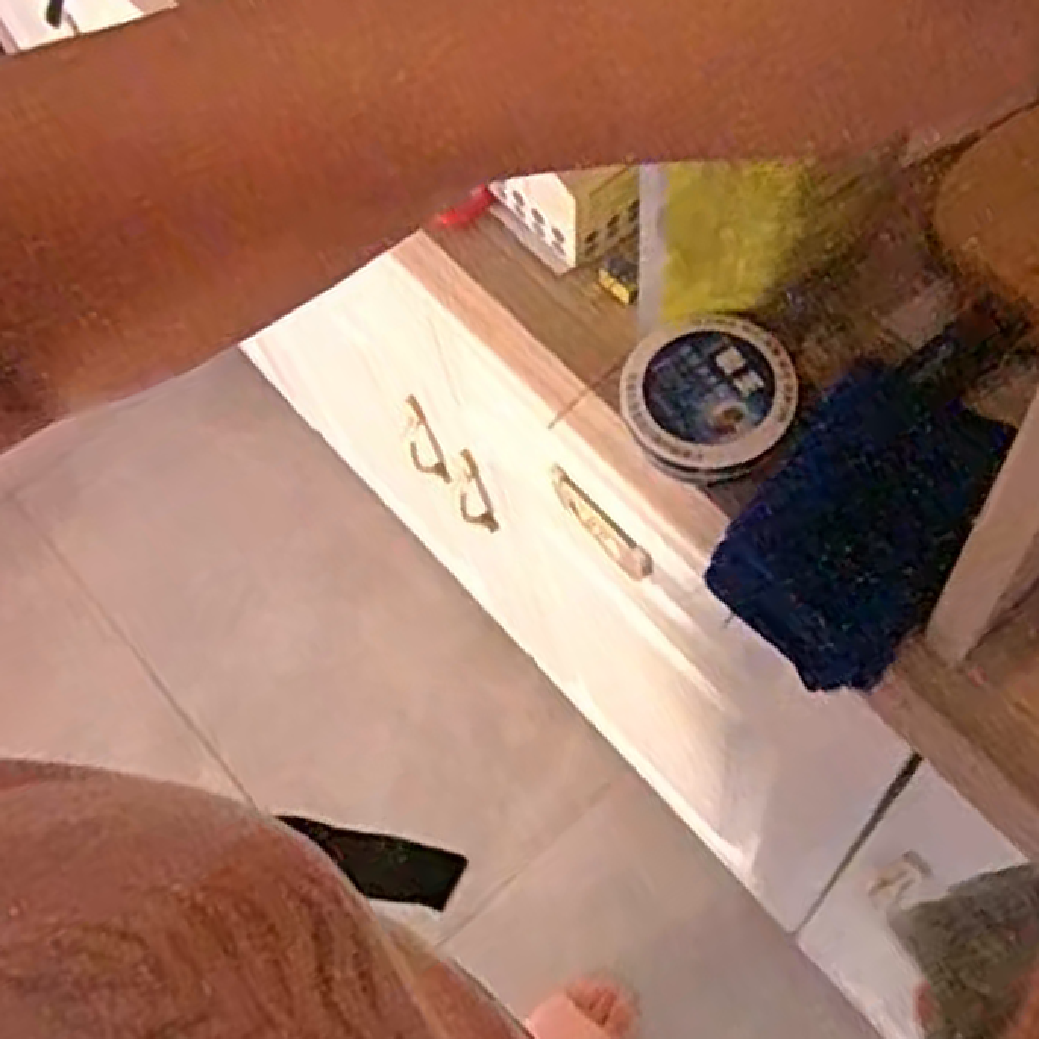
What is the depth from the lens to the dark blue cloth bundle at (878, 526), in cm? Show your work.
Edge pixels: (997, 419), (805, 687)
True size across the view ≈ 13.7 cm
Size in pixels = √((997 - 805)² + (687 - 419)²) = 330 px
Focal length ≈ 1210 px
Depth = focal length · true size / size in pixels = 1210 · 13.7 / 330 = 50.2 cm
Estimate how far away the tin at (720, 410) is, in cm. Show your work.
Edge pixels: (619, 399), (800, 399)
True size across the view ≈ 7.7 cm
Size in pixels = 800 - 619 = 181 px
Depth = focal length · true size / size in pixels = 1210 · 7.7 / 181 = 51.5 cm
